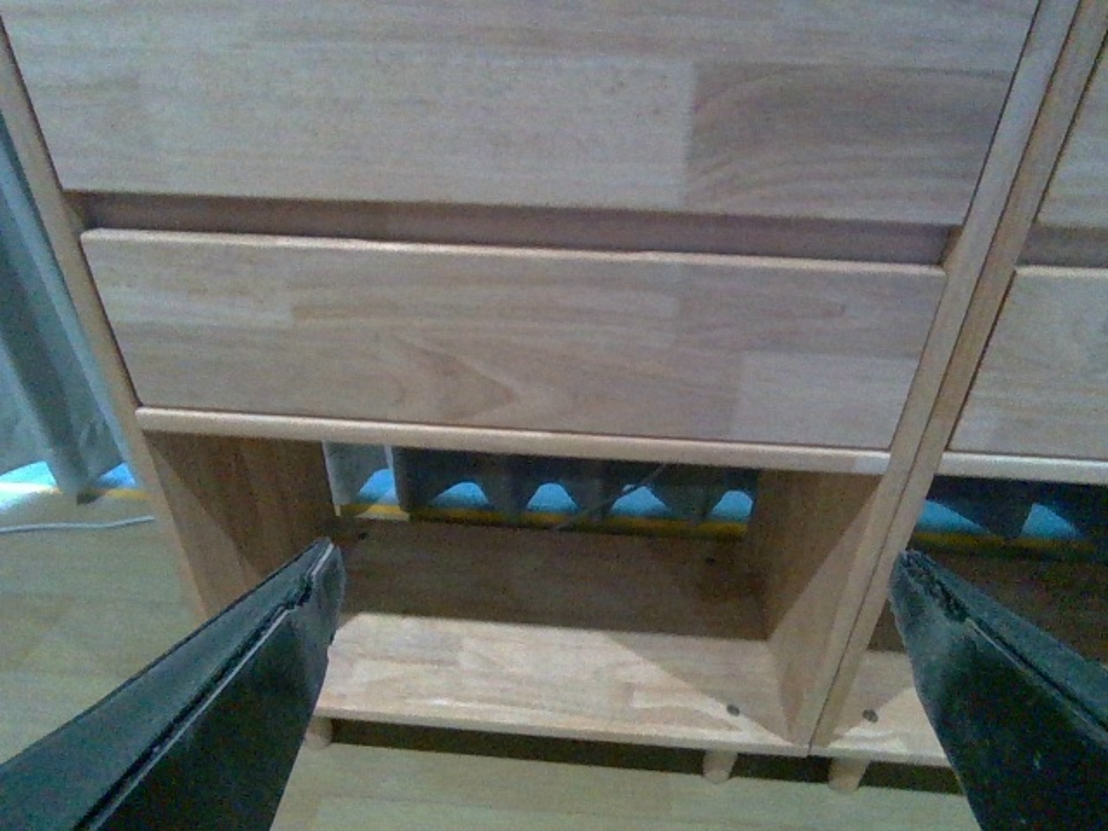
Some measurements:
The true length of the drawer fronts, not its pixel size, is 503 millimetres.
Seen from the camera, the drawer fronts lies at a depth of 421 millimetres.
